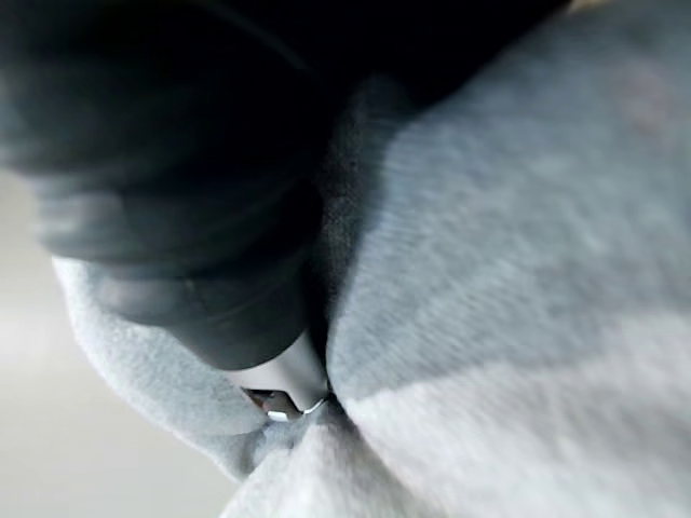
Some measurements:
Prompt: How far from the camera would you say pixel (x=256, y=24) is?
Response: 44 mm

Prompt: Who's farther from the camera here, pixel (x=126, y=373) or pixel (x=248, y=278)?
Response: Pixel (x=126, y=373)

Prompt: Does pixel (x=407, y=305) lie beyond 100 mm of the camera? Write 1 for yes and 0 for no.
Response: 0

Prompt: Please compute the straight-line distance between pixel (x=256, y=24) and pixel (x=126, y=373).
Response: 82 mm

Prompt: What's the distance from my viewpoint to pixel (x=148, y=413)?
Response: 92 mm

